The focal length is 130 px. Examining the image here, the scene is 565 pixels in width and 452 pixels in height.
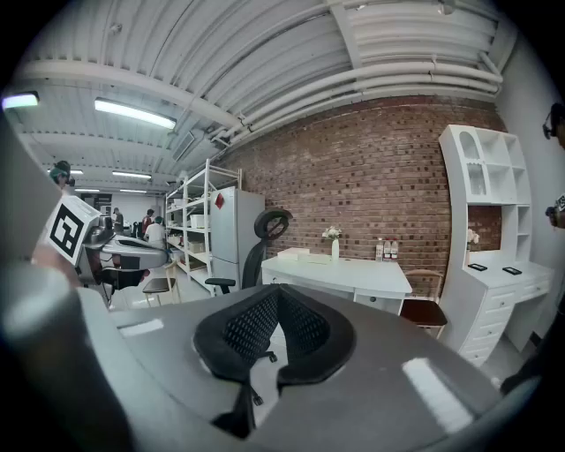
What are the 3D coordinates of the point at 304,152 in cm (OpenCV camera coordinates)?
(29.9, -86.5, 159.7)

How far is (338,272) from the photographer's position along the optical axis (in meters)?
0.982

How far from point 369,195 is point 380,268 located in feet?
2.338

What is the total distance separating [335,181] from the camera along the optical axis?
138.8cm

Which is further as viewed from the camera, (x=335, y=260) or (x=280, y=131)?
(x=280, y=131)

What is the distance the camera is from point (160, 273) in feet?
6.966

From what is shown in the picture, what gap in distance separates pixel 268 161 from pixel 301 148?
547 mm

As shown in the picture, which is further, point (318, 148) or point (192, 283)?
point (192, 283)

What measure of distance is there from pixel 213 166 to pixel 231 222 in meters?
0.974

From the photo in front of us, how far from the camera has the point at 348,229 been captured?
1.325m

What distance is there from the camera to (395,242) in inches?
39.81

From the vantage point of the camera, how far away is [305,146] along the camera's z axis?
158.1 centimetres

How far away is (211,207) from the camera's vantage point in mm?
1626

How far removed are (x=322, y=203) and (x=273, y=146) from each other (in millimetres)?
1157

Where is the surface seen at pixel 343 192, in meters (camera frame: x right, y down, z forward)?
(0.677, -0.287, 1.345)

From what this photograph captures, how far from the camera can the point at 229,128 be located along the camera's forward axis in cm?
194.3

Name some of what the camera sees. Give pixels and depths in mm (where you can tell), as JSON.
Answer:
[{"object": "desk", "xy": [341, 274], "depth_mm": 946}, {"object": "chair", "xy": [252, 267]}]

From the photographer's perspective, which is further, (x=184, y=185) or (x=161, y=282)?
(x=184, y=185)
